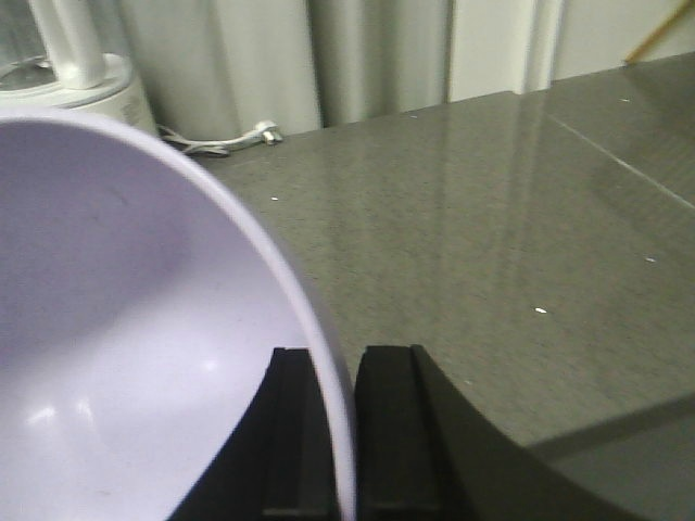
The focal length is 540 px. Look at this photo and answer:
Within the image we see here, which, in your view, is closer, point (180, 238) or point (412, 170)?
point (180, 238)

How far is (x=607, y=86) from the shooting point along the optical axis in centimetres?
93.7

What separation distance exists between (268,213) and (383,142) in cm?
24.7

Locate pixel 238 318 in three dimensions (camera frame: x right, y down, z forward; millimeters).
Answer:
(-30, 21, 148)

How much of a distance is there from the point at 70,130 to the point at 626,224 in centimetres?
64.1

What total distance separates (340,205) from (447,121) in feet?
0.95

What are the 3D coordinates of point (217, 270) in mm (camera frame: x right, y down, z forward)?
(-35, 8, 144)

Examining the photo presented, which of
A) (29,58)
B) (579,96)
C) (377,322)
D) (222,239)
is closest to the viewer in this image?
(222,239)

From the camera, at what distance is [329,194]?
0.73 meters

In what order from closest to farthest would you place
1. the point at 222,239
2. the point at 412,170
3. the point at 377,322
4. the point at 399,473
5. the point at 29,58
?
the point at 399,473, the point at 222,239, the point at 377,322, the point at 29,58, the point at 412,170

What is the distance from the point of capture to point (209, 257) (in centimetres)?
14.3

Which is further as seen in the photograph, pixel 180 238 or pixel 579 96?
pixel 579 96

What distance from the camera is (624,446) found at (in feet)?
1.38

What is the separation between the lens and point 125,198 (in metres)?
0.13

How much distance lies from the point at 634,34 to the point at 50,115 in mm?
1087

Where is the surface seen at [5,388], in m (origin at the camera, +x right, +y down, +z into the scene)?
(-0.098, 0.042, 0.155)

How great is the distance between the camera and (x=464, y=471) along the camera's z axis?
2.79 inches

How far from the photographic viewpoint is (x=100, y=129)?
4.26 inches

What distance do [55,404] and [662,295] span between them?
0.55 metres

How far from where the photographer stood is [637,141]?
778mm

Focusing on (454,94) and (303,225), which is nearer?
(303,225)

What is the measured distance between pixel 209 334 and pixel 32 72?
63.7cm

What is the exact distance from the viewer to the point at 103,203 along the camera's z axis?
0.14 metres
